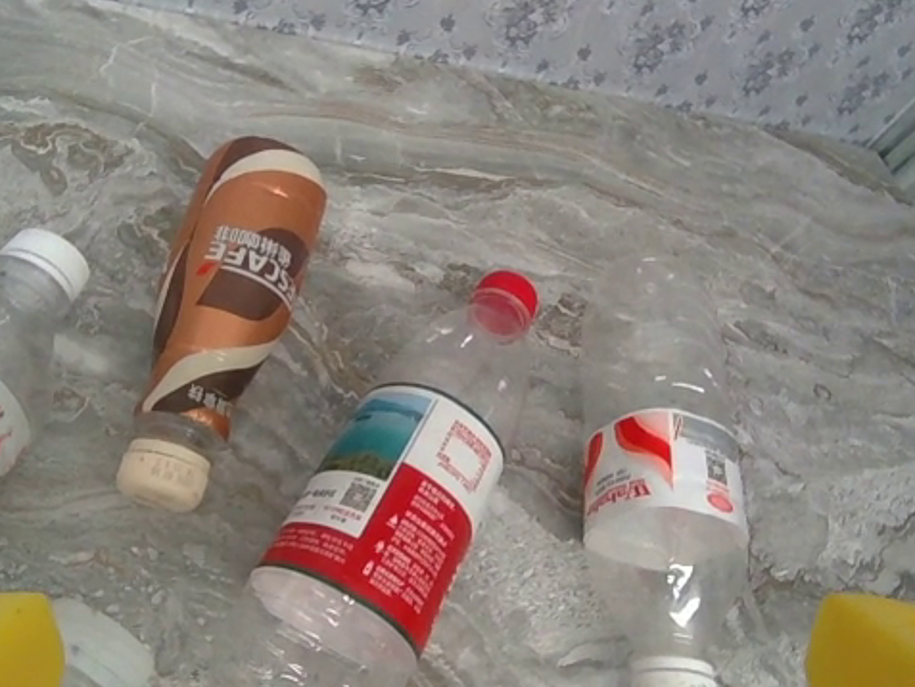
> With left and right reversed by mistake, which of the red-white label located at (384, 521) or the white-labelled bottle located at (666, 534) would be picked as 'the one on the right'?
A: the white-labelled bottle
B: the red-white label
B
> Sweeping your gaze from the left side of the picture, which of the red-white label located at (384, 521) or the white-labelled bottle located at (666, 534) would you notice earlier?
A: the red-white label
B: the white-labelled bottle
A
